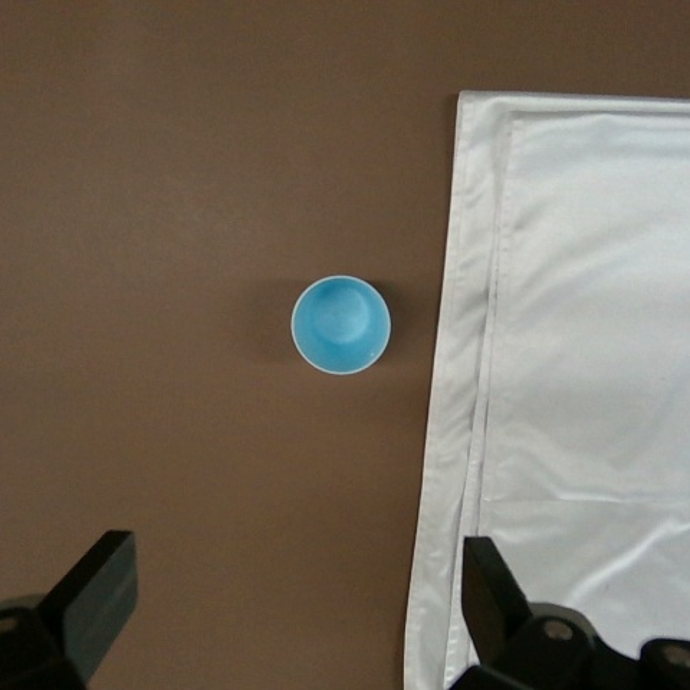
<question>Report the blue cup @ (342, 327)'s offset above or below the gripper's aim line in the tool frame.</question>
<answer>54 millimeters up</answer>
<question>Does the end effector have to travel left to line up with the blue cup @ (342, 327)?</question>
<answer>Nope</answer>
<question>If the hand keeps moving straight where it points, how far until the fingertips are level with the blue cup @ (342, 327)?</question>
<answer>352 millimeters</answer>
